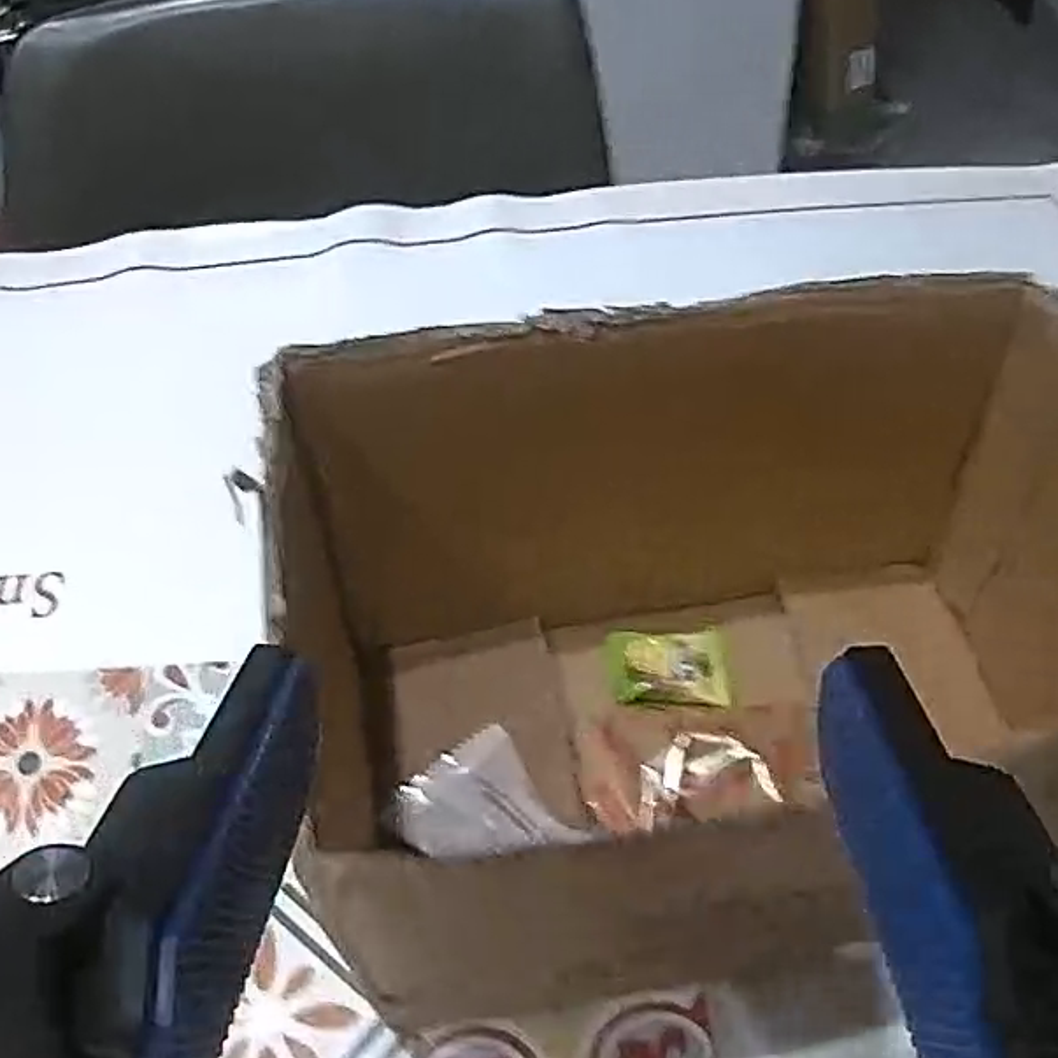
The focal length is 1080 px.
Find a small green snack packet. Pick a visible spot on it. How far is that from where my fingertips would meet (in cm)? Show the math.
Where the fingertips would meet: pixel (566, 677), depth ≈ 13.1 cm
Small green snack packet: pixel (653, 671), depth ≈ 36.9 cm
Ahead = object depth − fingertip depth = 36.9 − 13.1 = 23.8 cm
Right of the fingertips ≈ 3.0 cm
Down from the fingertips ≈ 6.2 cm
Distance = √(ahead² + right² + down²) = √(23.8² + 3.0² + 6.2²) = 24.8 cm
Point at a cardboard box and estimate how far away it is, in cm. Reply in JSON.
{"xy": [916, 464], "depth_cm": 36.4}
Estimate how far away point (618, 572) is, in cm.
37.3
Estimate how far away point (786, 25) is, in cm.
140.2
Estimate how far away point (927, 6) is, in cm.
266.1
